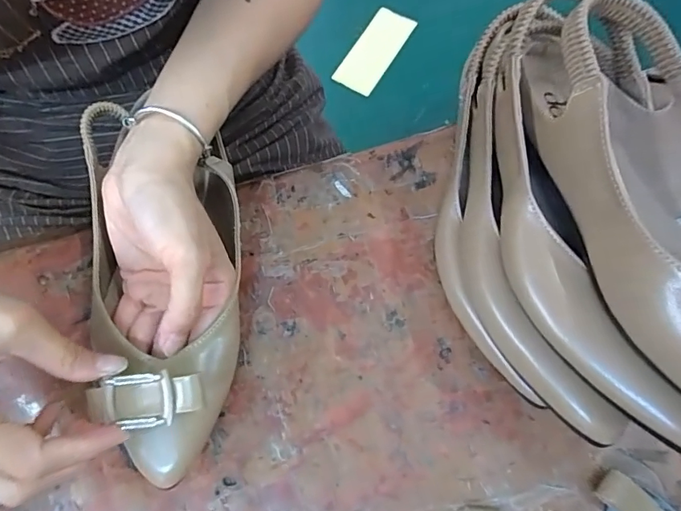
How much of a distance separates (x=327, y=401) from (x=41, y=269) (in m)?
0.22

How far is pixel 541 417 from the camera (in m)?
0.28

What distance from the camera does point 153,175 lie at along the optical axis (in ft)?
0.75

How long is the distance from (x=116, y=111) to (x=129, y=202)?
3.45 inches

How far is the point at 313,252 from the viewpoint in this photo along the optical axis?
31.3 centimetres

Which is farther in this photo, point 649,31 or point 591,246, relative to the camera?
point 649,31

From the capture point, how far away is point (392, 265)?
31.0cm

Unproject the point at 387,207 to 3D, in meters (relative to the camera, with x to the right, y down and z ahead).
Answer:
(0.032, -0.033, 0.326)

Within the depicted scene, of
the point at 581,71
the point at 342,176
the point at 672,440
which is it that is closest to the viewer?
the point at 672,440

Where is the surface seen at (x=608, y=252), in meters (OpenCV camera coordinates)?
(0.119, 0.000, 0.214)

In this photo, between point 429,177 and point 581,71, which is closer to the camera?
point 581,71

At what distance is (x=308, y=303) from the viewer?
298 mm

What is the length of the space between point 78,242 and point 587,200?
0.31 metres

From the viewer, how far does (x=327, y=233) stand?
31.8cm

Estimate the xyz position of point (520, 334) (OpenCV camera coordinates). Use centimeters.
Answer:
(9.4, 4.3, 24.4)

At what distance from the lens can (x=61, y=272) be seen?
29.5 cm

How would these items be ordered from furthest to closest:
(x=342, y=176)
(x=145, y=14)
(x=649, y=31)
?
(x=342, y=176), (x=145, y=14), (x=649, y=31)

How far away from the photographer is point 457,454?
0.892 ft

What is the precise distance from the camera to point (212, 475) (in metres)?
0.26

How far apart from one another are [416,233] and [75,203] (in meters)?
0.29

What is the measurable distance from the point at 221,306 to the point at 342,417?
0.333ft

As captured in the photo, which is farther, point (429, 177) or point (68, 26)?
point (429, 177)

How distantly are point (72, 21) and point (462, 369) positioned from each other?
31.5cm
